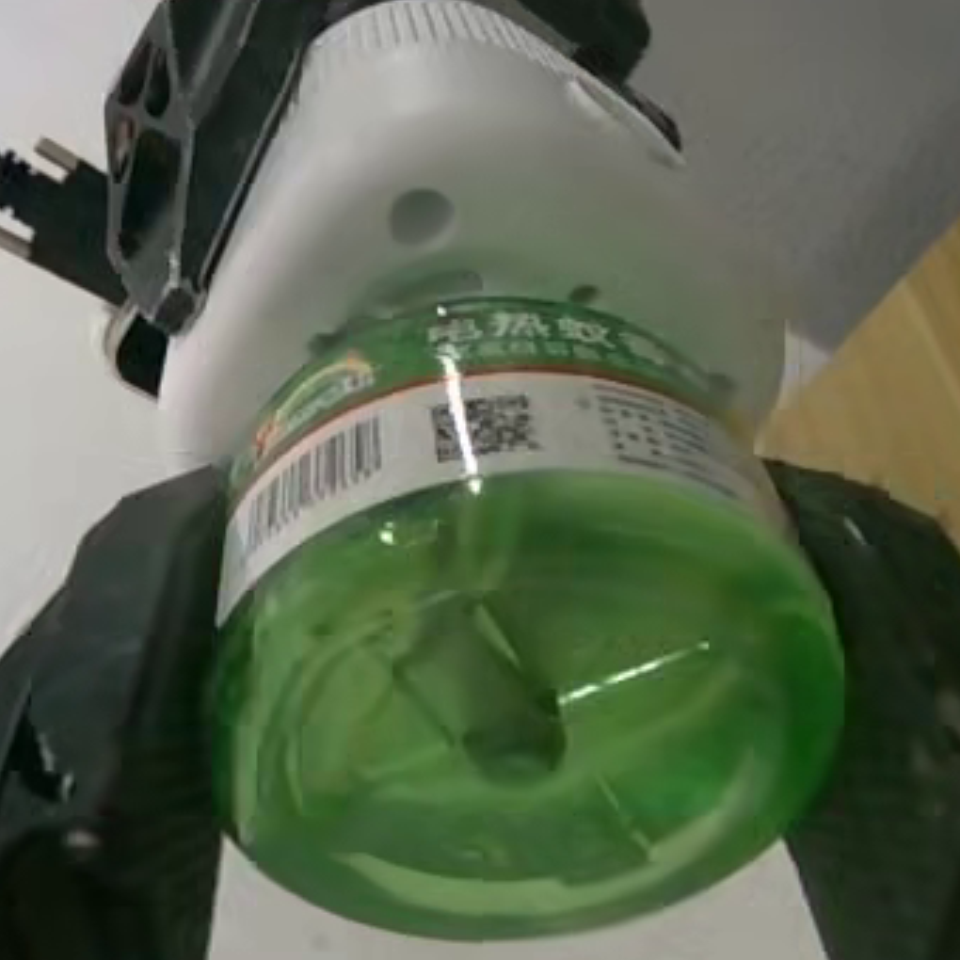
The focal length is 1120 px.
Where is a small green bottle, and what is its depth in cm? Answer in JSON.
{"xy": [526, 684], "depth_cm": 6.9}
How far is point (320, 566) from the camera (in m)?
0.07
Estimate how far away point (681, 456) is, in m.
0.07
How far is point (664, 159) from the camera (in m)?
0.10
